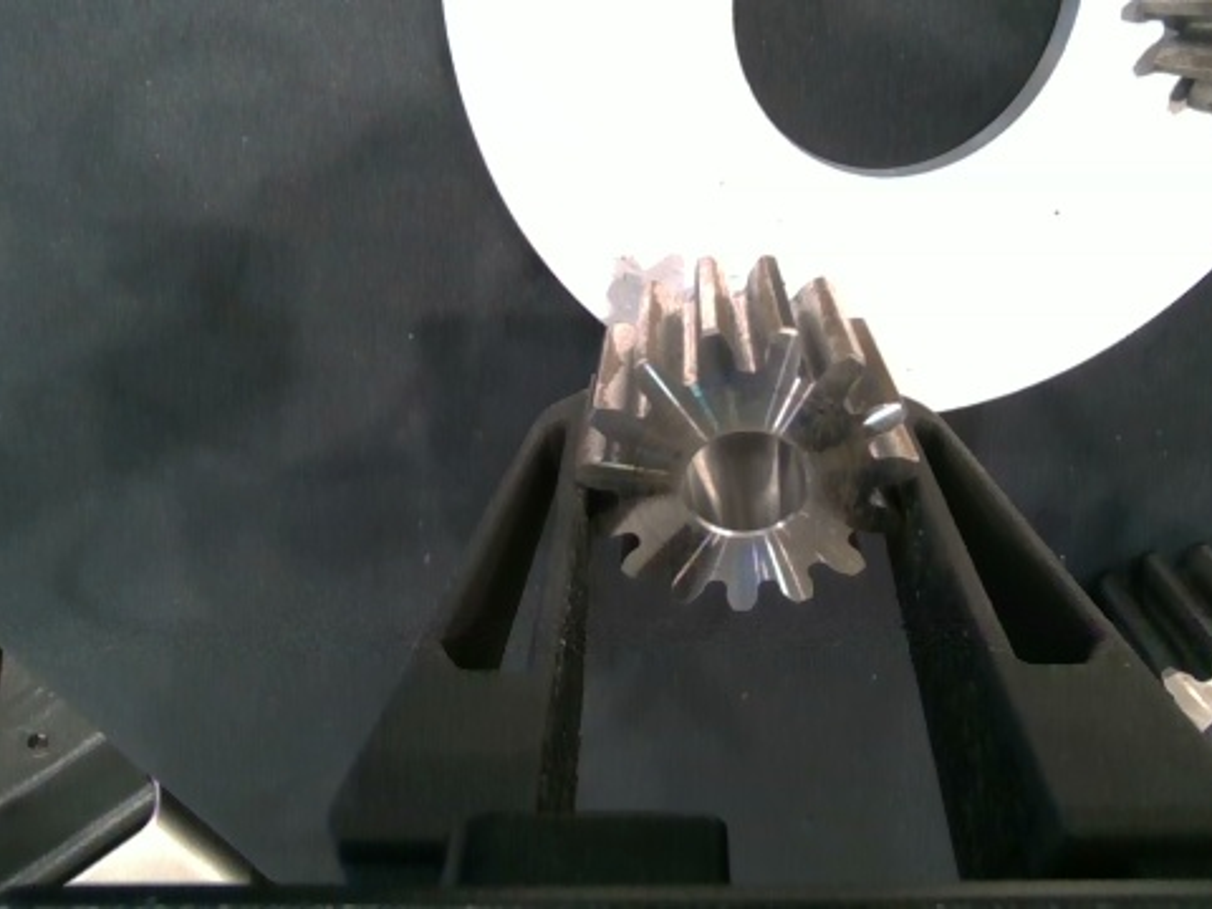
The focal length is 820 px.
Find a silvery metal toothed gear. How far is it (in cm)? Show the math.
Location: (748, 443)
Edges: (592, 400), (913, 467)
Apparent span = √((913 - 592)² + (467 - 400)²) = 328 px
Actual span ≈ 3.9 cm
Distance from the camera = focal length × actual span / apparent span = 820 × 3.9 / 328 = 9.8 cm
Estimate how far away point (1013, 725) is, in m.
0.071
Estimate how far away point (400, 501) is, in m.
0.175
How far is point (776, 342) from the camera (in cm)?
9.8
